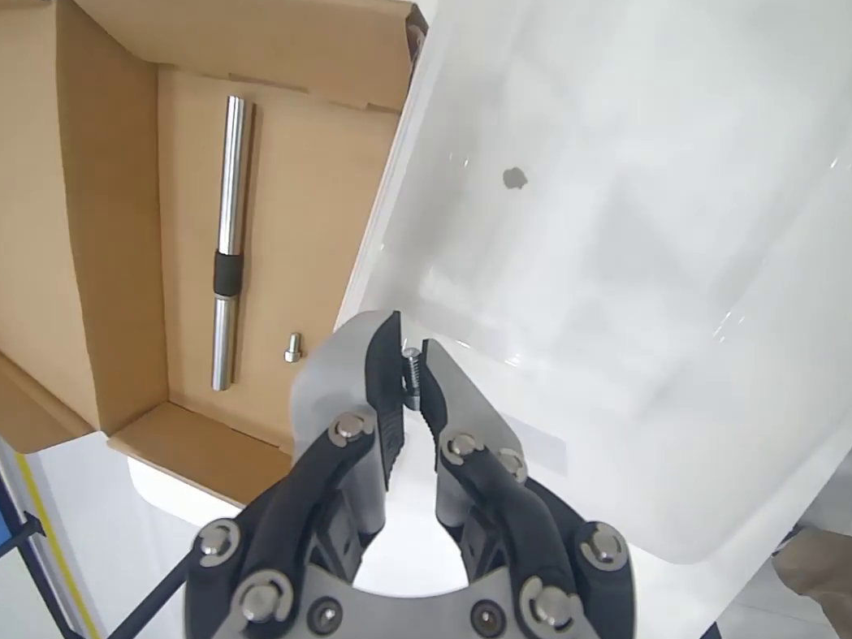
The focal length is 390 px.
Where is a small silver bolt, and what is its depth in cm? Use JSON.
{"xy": [413, 382], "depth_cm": 12.7}
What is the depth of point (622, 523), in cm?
26.5
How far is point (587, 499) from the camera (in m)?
0.27
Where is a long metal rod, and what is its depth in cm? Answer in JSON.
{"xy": [228, 241], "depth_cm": 27.6}
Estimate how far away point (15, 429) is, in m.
0.29
